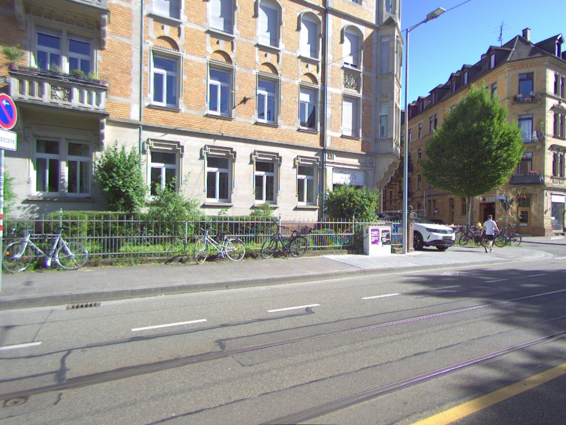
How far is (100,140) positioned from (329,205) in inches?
387

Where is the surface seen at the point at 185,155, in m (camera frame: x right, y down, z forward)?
(-4.42, -2.49, 16.08)

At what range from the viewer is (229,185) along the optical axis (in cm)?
1710

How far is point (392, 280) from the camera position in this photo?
26.7ft

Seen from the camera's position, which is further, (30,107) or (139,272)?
(30,107)

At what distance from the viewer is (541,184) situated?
1194 inches

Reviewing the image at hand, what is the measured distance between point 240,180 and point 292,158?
3.20 metres

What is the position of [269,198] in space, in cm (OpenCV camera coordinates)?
(-69, -69, 1833)

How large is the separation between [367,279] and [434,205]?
1515 inches

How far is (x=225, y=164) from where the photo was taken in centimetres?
1716

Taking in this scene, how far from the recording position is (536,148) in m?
30.5

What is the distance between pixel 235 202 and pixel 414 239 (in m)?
8.60

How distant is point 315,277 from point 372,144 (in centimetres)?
1416

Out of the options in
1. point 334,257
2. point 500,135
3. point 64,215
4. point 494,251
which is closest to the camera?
point 64,215

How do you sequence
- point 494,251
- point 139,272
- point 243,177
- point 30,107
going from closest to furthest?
point 139,272
point 30,107
point 494,251
point 243,177

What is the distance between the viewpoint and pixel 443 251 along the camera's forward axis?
13765mm

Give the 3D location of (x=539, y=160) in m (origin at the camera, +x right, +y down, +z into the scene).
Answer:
(23.20, -4.52, 30.42)

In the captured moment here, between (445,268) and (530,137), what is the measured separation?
28.4 metres

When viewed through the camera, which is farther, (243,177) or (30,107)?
(243,177)

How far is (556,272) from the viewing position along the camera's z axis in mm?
9181

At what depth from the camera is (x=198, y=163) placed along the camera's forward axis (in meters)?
16.4

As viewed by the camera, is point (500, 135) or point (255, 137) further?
point (500, 135)

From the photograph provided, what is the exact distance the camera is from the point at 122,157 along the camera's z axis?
14108mm
